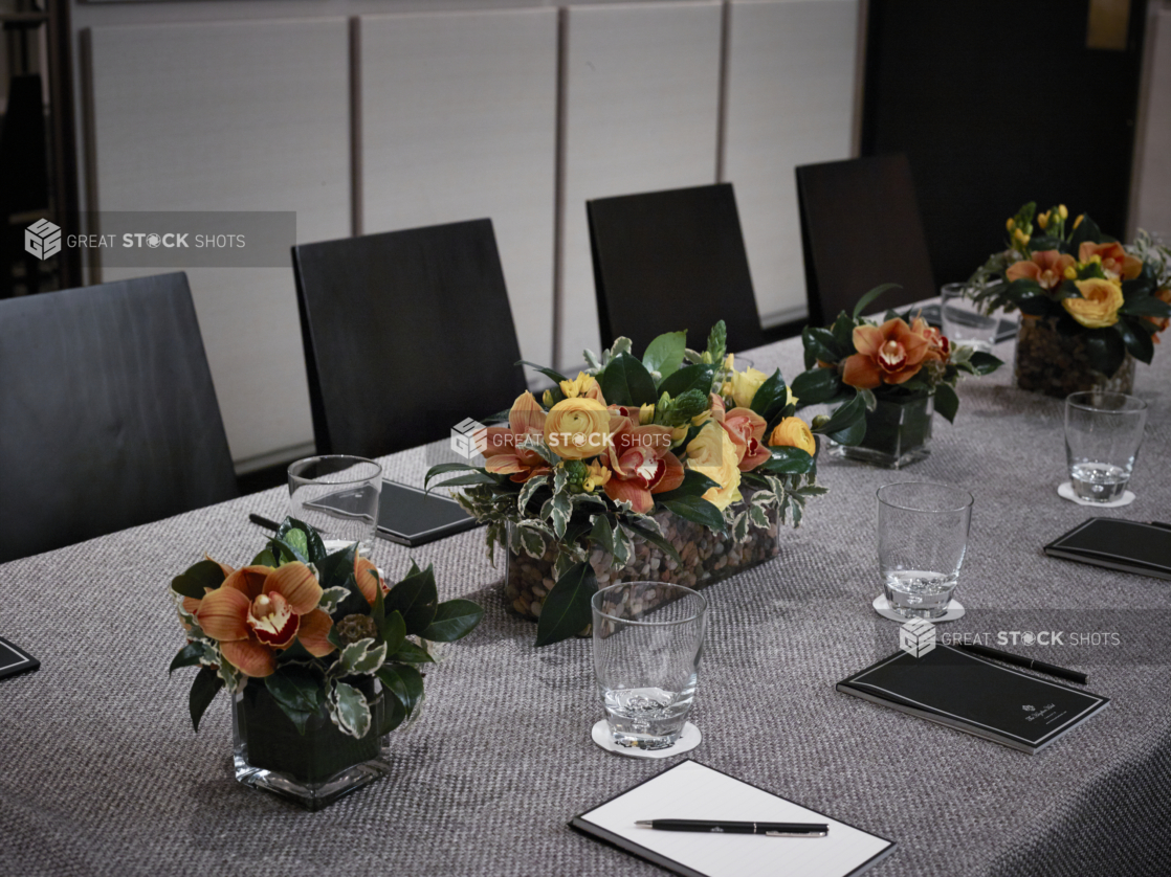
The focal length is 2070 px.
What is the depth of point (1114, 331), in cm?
247.0
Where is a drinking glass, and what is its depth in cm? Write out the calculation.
Position in the image: (647, 658)
Opposite edges: (645, 748), (648, 581)
Apparent span = √((648 − 645)² + (748 − 581)²) = 167 px
Physical span ≈ 12.8 cm
Distance = focal length × physical span / apparent span = 2070 × 12.8 / 167 = 158.7 cm
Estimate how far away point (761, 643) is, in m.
1.78
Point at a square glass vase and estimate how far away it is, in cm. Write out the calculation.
Position in the image: (648, 561)
Opposite edges: (506, 585), (775, 540)
Apparent span = √((775 − 506)² + (585 − 540)²) = 273 px
Physical span ≈ 24.1 cm
Distance = focal length × physical span / apparent span = 2070 × 24.1 / 273 = 182.7 cm
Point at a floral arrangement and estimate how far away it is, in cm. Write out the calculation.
Position in the image: (638, 462)
Opposite edges: (469, 511), (849, 417)
Apparent span = √((849 − 469)² + (511 − 417)²) = 391 px
Physical span ≈ 33.1 cm
Distance = focal length × physical span / apparent span = 2070 × 33.1 / 391 = 175.2 cm
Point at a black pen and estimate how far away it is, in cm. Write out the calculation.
Position in the image: (741, 827)
Opposite edges: (635, 823), (826, 831)
Apparent span = √((826 − 635)² + (831 − 823)²) = 191 px
Physical span ≈ 13.8 cm
Distance = focal length × physical span / apparent span = 2070 × 13.8 / 191 = 149.6 cm
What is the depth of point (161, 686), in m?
1.67
